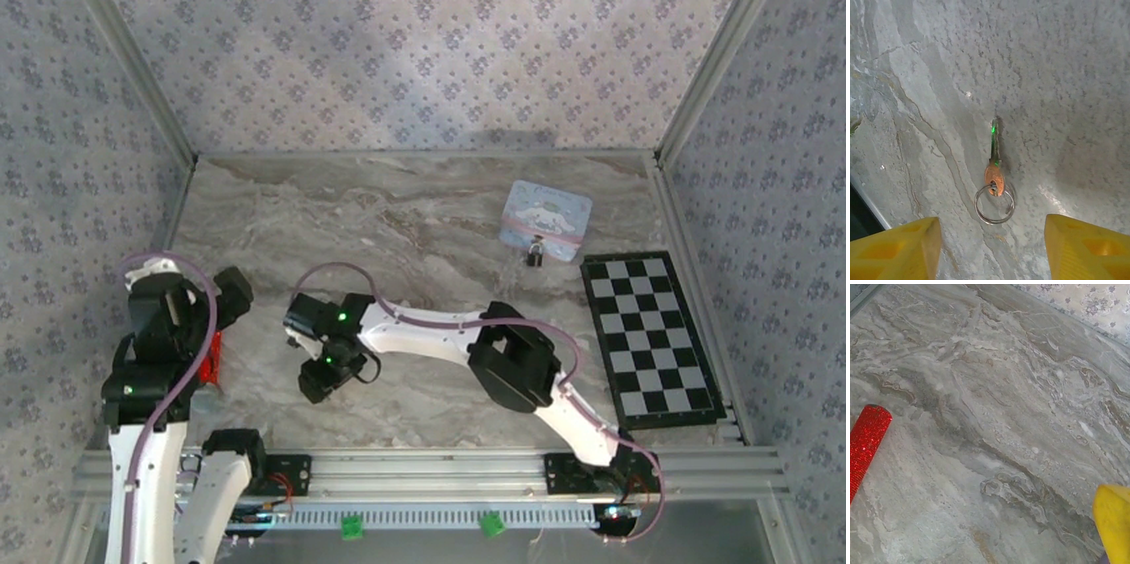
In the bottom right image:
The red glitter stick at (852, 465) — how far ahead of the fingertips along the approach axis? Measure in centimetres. 16.7 cm
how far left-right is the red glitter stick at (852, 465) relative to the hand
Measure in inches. Left 4.6 in
